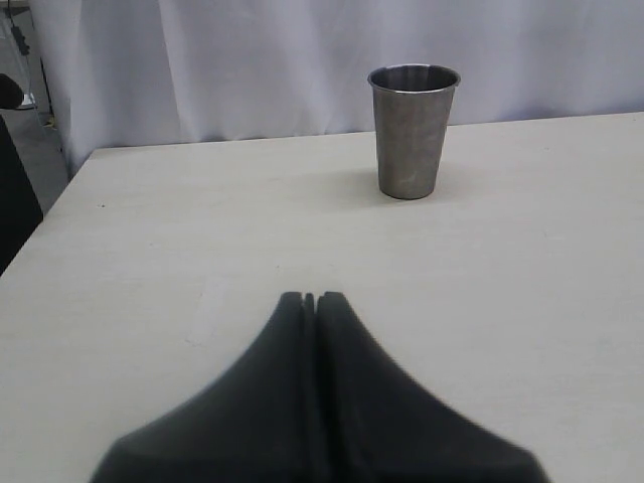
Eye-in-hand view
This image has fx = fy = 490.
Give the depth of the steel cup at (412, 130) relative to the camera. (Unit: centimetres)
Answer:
47.4 centimetres.
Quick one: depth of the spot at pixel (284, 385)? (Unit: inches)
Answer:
2.9 inches.
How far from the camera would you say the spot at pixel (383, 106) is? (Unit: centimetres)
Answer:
47.5 centimetres.
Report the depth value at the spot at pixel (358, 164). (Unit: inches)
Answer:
23.6 inches.
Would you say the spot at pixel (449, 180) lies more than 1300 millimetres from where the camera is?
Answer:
Nope.
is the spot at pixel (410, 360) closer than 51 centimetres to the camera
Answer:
Yep.
